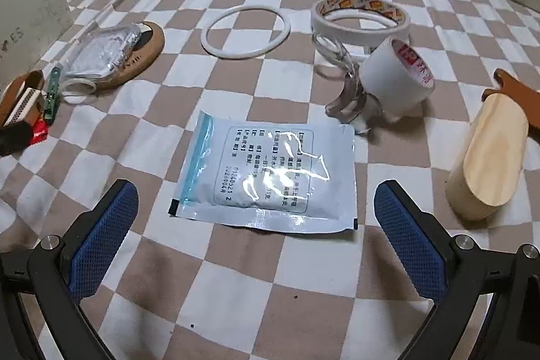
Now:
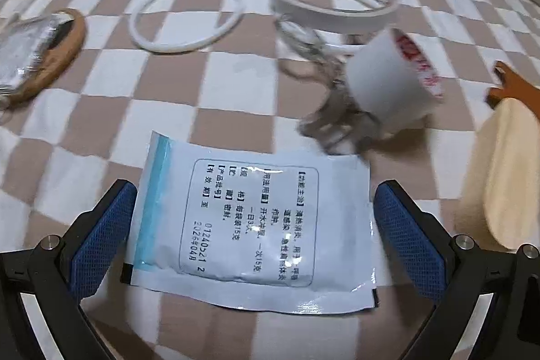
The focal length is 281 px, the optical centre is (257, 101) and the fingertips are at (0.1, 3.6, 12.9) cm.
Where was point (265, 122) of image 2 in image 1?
[302, 107]
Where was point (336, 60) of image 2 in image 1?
[355, 65]
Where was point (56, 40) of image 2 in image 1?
[138, 44]
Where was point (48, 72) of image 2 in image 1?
[133, 68]
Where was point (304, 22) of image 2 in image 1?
[334, 38]
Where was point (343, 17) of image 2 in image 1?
[363, 34]
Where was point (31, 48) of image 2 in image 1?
[119, 48]
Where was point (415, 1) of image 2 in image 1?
[430, 22]
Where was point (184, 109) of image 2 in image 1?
[244, 96]
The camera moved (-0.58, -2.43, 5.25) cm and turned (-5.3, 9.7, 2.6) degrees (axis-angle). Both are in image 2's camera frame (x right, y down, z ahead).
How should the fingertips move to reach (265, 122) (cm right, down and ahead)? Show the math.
Match in image 1: (302, 107)
Lens distortion: small
With the camera's turn undone = (302, 107) rotated by (5.3, -9.7, -2.6) degrees = (254, 80)
Disparity in y = 80 - 122 = -42 px
Pixels from centre = 80 - 101 = -21 px
Depth = (focal length * move down - pixels from centre * move ahead) / disparity = (281 * (-2.43) - (-21) * 5.25) / (-42) = (-682.83 - (-110.25)) / (-42) = -572.58 / (-42) = 13.6 cm
Right of the camera = (x - centre x) * depth / focal length = (265 - 257) * 13.6 / 281 = 0.4 cm
Down from the camera = (y - centre y) * depth / focal length = (122 - 101) * 13.6 / 281 = 1.0 cm
From the fingertips = (right, down, depth) - fingertips = (0.4, 1.0, 13.6) - (0.1, 3.6, 12.9) = (0.3, -2.6, 0.7) cm
Between the fingers? no
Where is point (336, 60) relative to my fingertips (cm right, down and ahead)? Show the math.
Match in image 1: (355, 65)
Lens distortion: too large to triangulate
Estimated depth: about 13.8 cm
Right of the camera = (x - centre x) * depth / focal length = (336 - 257) * 13.8 / 281 = 3.9 cm
Down from the camera = (y - centre y) * depth / focal length = (60 - 101) * 13.8 / 281 = -2.0 cm
From the fingertips = (right, down, depth) - fingertips = (3.9, -2.0, 13.8) - (0.1, 3.6, 12.9) = (3.8, -5.6, 0.9) cm
Between the fingers? no
